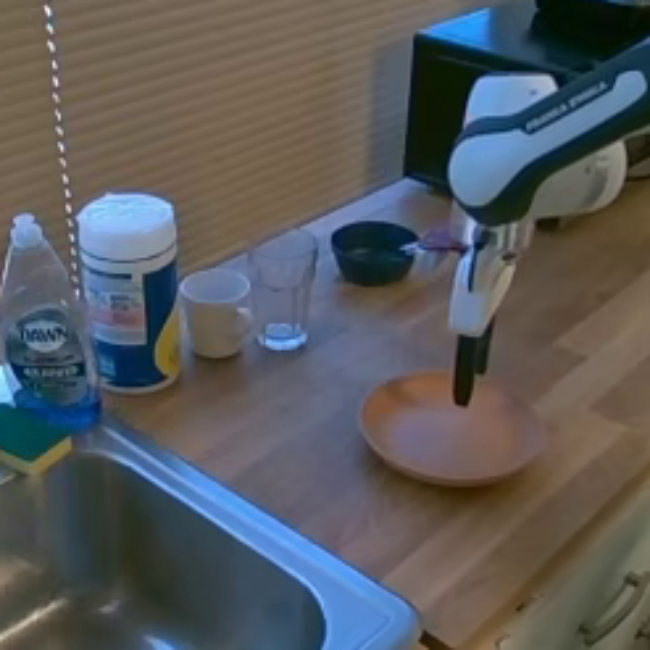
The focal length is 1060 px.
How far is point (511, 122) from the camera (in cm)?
92.6
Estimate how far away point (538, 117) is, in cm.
90.2
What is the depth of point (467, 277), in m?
1.045
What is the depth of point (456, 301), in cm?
106.1
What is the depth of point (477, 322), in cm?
105.7
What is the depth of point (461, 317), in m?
1.062
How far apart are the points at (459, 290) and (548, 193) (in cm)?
14.6
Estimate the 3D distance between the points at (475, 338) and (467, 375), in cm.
4.8
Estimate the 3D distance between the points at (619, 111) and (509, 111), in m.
0.202
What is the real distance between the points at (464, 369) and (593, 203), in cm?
22.5
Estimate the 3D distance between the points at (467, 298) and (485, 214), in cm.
12.0
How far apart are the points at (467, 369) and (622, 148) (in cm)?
27.6
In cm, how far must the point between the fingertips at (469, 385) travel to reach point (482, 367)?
4.2
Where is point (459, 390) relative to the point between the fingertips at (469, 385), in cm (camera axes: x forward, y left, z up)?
-4.5, 2.2, -0.3
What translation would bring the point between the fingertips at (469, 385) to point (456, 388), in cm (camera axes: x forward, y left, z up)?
-4.5, 2.5, 0.0
